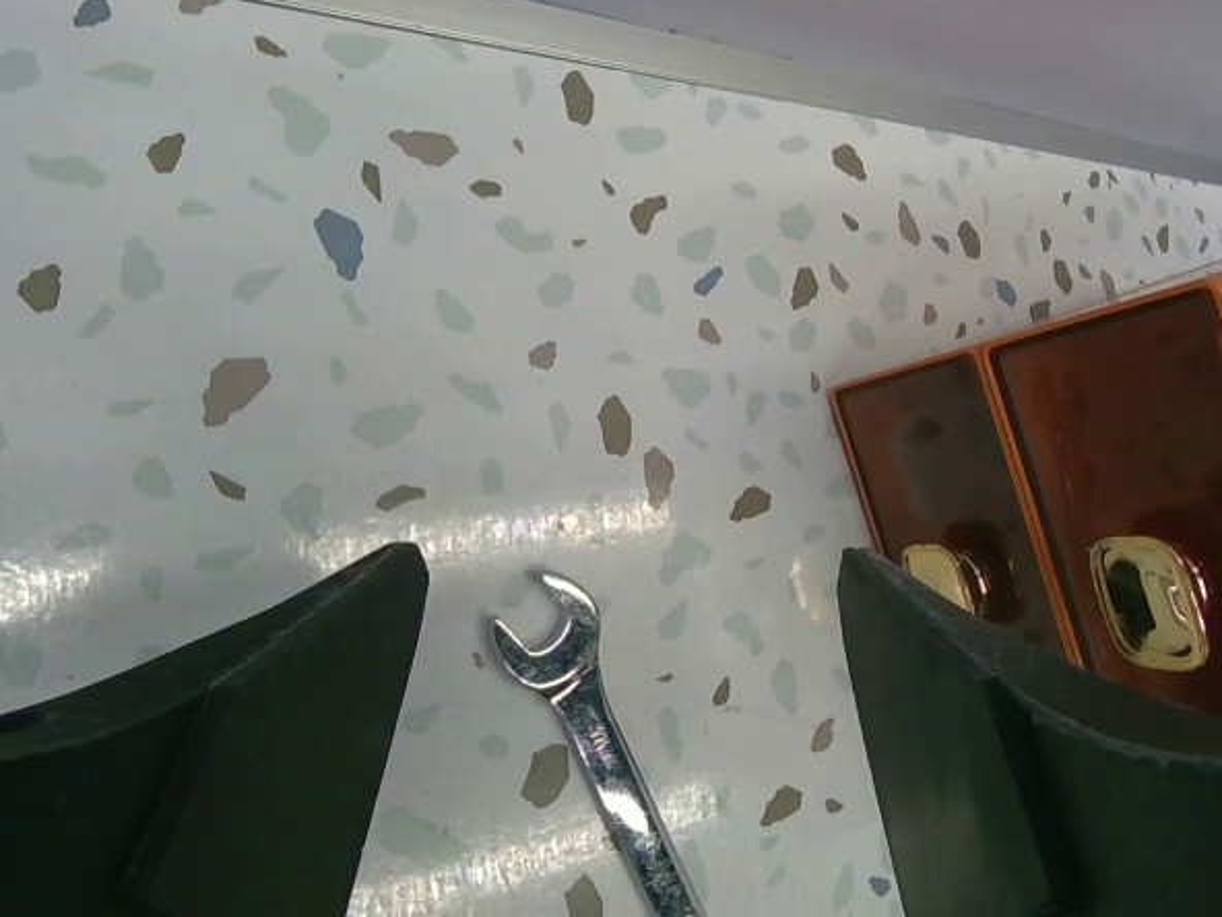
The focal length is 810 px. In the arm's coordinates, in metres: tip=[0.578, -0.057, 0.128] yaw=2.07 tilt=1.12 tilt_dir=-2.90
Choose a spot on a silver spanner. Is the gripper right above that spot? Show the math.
Silver spanner: pixel (562, 670)
Going straight down, the gripper lands at: (470, 577)
Error right in the picture ~ 0.030 m
Error up in the picture ~ -0.028 m
Picture right, in the arm's axes = (cos(yaw), sin(yaw)) = (cos(2.07), sin(2.07)) = (-0.479, 0.878)
Picture up, in the arm's axes = (-sin(yaw), cos(yaw)) = (-0.878, -0.479)
Move = error right * picture right + error up * picture up = 0.030 * (-0.479, 0.878) + (-0.028) * (-0.878, -0.479) = (0.010, 0.040) m
Goal = tip + move = (0.578, -0.057) + (0.010, 0.040) = (0.588, -0.017) m
Distance to move = sqrt(0.010**2 + 0.040**2) = 0.041 m
Lined up (within 0.02 m)? 0.041 >= 0.02, so no
